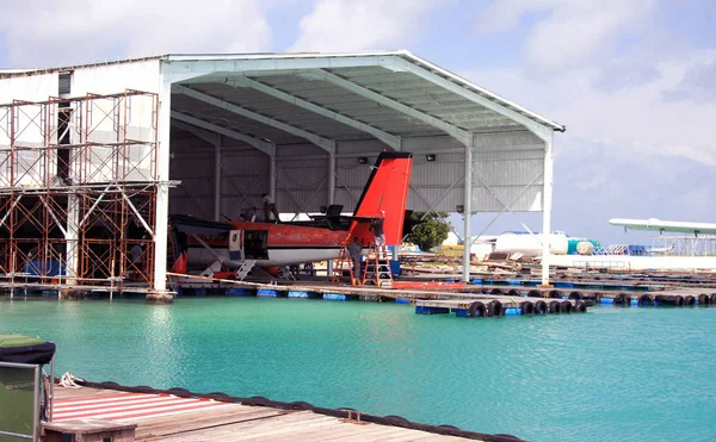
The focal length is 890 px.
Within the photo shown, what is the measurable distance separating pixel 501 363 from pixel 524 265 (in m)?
54.9

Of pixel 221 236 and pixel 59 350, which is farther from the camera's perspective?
pixel 221 236

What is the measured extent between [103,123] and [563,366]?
17.7 metres

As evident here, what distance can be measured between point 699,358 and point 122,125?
1828 cm

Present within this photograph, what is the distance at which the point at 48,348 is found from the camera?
728 centimetres

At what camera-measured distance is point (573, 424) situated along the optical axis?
38.1 ft

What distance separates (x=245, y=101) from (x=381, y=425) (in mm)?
28044

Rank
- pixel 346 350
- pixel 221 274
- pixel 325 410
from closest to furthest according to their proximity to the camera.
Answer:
1. pixel 325 410
2. pixel 346 350
3. pixel 221 274

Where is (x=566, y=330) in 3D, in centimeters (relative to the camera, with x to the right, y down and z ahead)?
(539, 284, 2302)

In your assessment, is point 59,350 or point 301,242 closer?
point 59,350

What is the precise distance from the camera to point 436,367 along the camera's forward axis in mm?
15961

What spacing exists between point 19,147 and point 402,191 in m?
13.5

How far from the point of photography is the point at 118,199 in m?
27.9

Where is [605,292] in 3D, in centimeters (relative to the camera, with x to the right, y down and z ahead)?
(952, 275, 3416)

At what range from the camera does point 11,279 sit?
30.3 metres

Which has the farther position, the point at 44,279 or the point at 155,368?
the point at 44,279

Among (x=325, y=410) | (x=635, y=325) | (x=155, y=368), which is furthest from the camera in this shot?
(x=635, y=325)

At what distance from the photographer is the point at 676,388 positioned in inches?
574

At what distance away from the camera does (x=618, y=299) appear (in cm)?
3309

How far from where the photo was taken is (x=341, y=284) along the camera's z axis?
36062 mm

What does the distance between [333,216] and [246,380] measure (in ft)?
64.7

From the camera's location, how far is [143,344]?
17984mm

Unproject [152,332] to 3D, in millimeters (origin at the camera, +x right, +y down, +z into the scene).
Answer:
(-4634, 2525, 20000)
